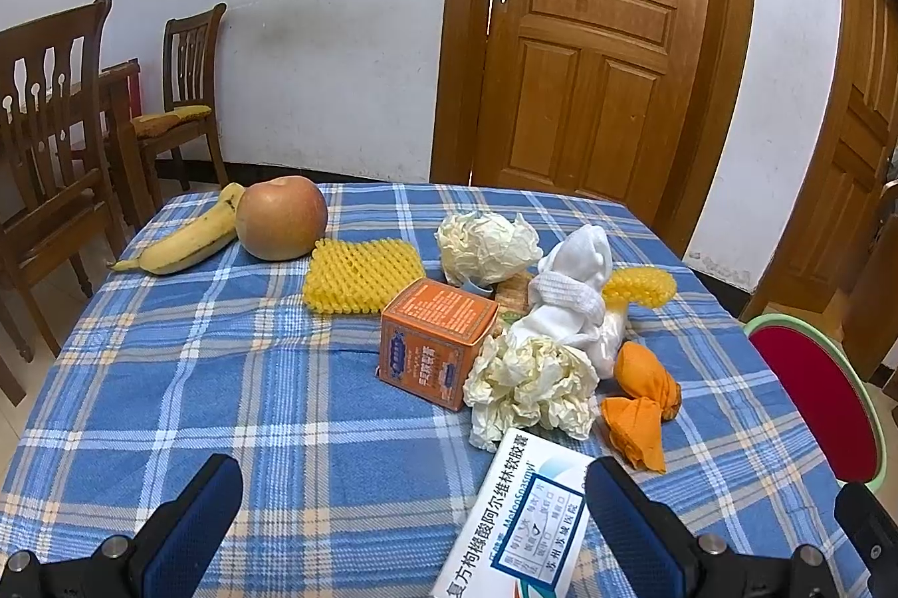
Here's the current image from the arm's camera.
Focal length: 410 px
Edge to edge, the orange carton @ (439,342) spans 49 mm.
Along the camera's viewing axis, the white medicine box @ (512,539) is 144 mm out.
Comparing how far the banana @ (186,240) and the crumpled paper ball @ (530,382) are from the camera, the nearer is the crumpled paper ball.
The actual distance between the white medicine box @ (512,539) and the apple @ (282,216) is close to 244 mm.
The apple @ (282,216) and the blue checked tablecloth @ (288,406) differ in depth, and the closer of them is the blue checked tablecloth.
